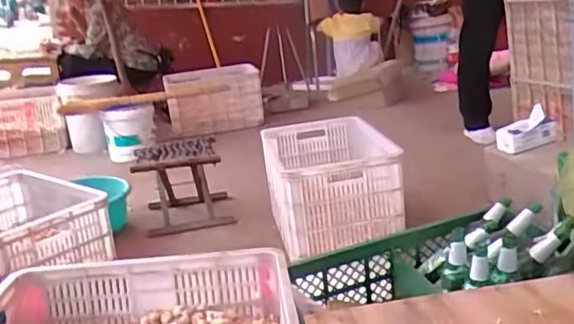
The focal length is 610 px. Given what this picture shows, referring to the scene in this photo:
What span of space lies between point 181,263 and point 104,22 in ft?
5.96

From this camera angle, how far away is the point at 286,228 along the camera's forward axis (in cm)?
169.5

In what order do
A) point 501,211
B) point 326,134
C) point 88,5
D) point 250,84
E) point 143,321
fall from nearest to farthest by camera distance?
point 143,321, point 501,211, point 326,134, point 88,5, point 250,84

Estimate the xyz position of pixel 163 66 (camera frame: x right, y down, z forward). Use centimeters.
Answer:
(-57.6, -44.4, 282.8)

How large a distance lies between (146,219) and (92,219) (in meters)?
0.53

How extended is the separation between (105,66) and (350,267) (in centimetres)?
174.4

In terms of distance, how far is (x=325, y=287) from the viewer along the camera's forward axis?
1336 mm

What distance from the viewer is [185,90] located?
2.61 m

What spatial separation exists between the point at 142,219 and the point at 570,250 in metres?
1.35

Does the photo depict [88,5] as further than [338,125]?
Yes

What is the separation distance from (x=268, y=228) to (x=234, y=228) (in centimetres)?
11.8

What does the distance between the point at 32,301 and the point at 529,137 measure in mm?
1413

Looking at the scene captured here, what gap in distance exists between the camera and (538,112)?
5.933 feet

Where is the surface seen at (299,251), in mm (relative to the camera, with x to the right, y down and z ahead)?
(34, 251, 1705)

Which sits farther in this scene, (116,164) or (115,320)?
(116,164)

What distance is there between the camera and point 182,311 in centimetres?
113.0

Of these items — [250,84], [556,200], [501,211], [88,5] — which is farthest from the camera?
[250,84]

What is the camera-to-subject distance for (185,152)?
195.4 centimetres

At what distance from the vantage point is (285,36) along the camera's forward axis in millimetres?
2889

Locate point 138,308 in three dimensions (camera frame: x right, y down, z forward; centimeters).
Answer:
(-28.0, 27.5, 113.9)

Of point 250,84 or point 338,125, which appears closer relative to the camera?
point 338,125

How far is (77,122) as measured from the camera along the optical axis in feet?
8.45

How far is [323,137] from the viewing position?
1.96 m
